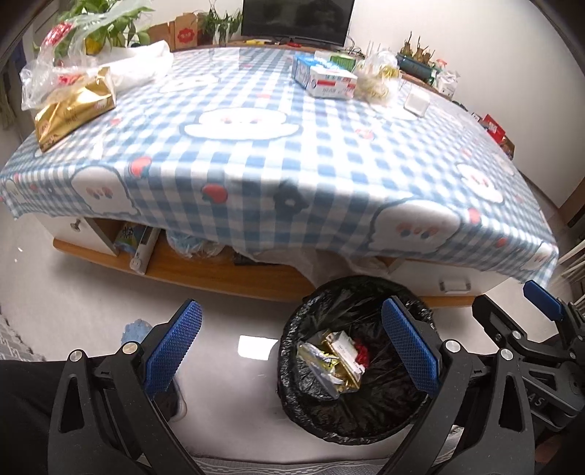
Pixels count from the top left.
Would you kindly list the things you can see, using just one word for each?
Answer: Tablecloth, table, bin, wrappers, boxes, plants, screen, floor, gripper
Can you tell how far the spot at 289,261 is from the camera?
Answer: Somewhere near 396 mm.
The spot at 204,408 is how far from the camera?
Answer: Around 402 mm.
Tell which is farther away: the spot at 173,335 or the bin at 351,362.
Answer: The more distant is the bin at 351,362.
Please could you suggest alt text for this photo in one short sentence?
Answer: A lined waste bin sits on the floor before a table with a checked cover.
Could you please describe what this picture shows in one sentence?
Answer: A low table draped with a blue and white checked cloth holds various items, while a black-lined bin with some rubbish inside stands on the pale floor in front of it, between blue-tipped gripper fingers.
